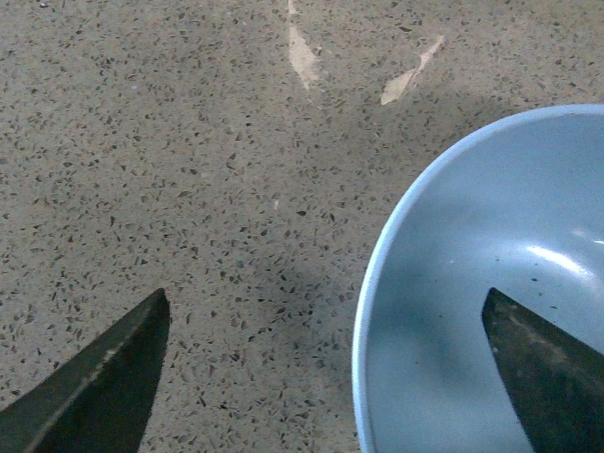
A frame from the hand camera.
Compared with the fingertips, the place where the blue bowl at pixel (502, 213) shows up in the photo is higher.
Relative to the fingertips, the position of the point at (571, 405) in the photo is lower.
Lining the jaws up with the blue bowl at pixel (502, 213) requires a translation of 7 centimeters right and 0 centimeters up.
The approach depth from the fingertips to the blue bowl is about 4 centimeters.
